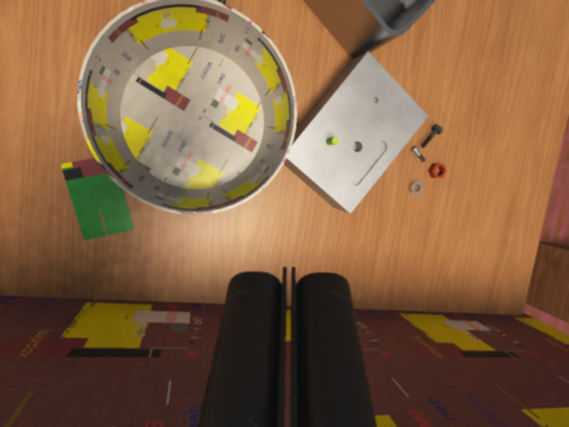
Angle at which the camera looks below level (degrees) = 74
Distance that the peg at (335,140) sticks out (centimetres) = 2.0
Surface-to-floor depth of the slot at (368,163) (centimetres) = 0.5
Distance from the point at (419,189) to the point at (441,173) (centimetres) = 3.8
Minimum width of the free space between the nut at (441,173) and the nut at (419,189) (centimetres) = 1.9
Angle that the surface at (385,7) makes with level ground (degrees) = 0
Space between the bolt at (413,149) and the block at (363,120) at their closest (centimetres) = 3.3
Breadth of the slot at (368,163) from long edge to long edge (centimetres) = 1.4
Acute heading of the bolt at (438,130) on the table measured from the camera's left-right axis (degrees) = 48
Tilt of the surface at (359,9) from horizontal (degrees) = 90
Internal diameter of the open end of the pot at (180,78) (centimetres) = 18.1
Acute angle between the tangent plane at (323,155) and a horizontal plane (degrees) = 0
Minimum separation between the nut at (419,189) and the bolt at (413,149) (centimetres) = 2.6
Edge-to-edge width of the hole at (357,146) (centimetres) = 1.2
